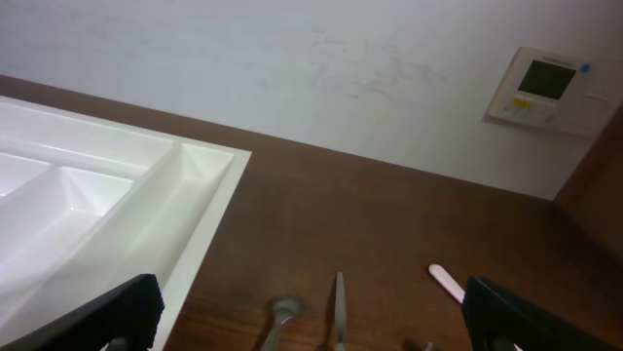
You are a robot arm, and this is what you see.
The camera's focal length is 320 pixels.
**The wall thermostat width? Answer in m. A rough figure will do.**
about 0.13 metres

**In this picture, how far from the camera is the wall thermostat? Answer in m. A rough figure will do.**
about 0.56 metres

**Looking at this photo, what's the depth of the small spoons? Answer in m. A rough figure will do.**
about 0.28 metres

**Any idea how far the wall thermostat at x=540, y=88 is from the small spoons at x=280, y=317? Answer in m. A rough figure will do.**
about 0.59 metres

